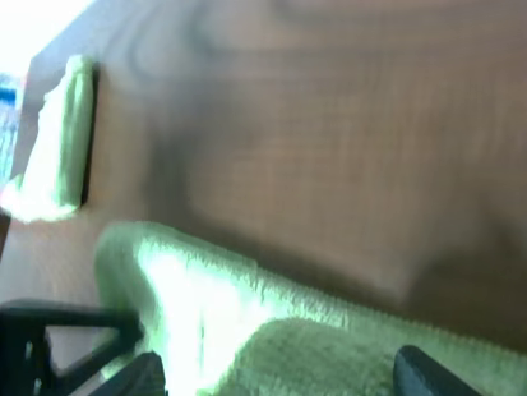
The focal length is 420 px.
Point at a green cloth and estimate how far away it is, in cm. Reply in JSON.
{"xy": [41, 197], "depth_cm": 41.7}
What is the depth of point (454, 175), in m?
0.125
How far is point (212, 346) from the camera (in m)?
0.181
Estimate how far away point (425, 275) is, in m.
0.129
